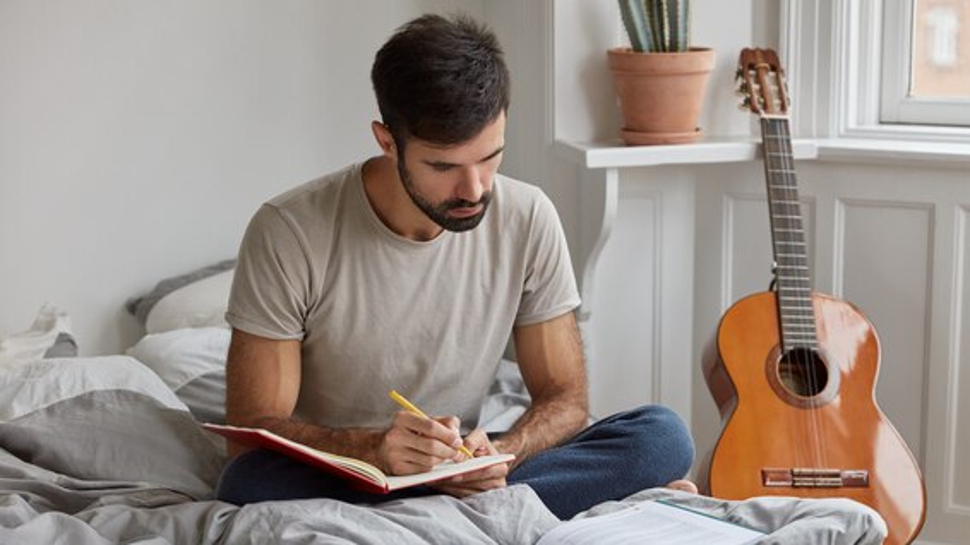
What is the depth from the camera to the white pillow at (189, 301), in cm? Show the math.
Edge pixels: (145, 333), (234, 269)
True span parallel to the image plane ≈ 20.6 cm
Apparent span = sqrt((234 - 145)^2 + (333 - 269)^2) = 110 px
Focal length ≈ 1680 px
Distance = focal length * true span / apparent span = 1680 * 20.6 / 110 = 314.6 cm
